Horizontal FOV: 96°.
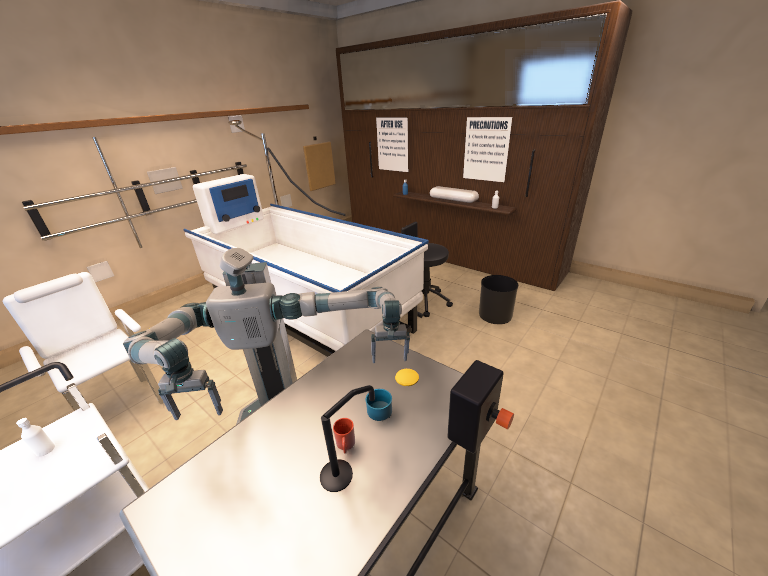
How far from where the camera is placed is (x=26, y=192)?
3015mm

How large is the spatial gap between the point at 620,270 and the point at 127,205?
5.450 metres

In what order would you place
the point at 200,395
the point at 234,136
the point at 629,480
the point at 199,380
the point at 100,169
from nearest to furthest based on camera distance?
the point at 199,380
the point at 629,480
the point at 200,395
the point at 100,169
the point at 234,136

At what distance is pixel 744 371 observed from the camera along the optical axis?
268.3 cm

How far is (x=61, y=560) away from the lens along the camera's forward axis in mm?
1334

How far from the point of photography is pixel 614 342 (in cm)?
305.3

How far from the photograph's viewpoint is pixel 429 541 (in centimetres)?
163.8

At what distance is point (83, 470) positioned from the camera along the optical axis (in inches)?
52.52

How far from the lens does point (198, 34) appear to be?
3.678m

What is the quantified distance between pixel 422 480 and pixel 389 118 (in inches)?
160.19

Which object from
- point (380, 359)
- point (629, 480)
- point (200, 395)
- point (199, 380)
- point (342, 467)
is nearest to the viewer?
point (199, 380)

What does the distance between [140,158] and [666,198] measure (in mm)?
5369

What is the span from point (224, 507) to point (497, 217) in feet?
11.923

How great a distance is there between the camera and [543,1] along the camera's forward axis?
3391 mm

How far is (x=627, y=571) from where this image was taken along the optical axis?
1626 millimetres

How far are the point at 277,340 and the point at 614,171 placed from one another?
375.0 cm

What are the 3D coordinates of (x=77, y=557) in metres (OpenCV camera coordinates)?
(-1.195, 1.051, 1.341)

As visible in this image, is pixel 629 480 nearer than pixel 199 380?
No

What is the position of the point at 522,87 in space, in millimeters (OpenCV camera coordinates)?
(1297, -1878, 3220)

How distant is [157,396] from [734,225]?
520.9 cm

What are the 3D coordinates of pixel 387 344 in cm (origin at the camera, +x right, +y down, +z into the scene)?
(1.9, 31.1, 189.0)

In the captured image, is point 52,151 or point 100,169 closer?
point 52,151

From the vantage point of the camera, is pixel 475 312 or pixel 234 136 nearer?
pixel 475 312
